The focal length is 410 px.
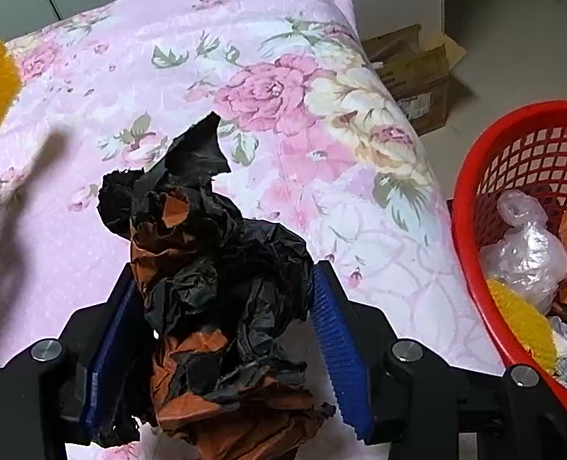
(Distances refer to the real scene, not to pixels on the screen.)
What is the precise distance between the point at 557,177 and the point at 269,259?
262 mm

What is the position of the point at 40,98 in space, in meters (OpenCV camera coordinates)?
(-0.222, -0.117, 0.315)

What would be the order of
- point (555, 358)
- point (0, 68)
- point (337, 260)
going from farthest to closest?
point (555, 358) > point (0, 68) > point (337, 260)

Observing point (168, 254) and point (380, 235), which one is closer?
point (168, 254)

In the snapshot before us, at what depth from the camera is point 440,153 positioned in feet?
3.593

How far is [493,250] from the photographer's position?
10.52 inches

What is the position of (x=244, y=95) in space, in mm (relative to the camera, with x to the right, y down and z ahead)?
(-24, -86, 251)

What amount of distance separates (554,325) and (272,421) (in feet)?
0.855

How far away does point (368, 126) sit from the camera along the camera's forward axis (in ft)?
0.723

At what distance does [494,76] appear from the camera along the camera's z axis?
124.3 cm

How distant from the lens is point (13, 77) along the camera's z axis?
206 millimetres

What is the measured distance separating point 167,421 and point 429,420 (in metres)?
0.051

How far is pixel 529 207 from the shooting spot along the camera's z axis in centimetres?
24.9

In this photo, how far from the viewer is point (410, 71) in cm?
97.0

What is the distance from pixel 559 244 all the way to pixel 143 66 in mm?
344

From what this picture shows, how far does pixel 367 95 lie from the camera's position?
0.236 meters

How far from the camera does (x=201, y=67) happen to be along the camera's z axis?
285mm

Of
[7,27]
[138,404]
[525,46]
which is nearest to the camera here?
[138,404]

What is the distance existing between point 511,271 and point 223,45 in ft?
0.895

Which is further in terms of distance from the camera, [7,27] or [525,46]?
[525,46]

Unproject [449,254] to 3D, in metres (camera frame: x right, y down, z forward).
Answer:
(0.071, 0.012, 0.166)

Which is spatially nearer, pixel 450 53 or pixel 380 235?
pixel 380 235

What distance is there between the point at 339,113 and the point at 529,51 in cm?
155.2
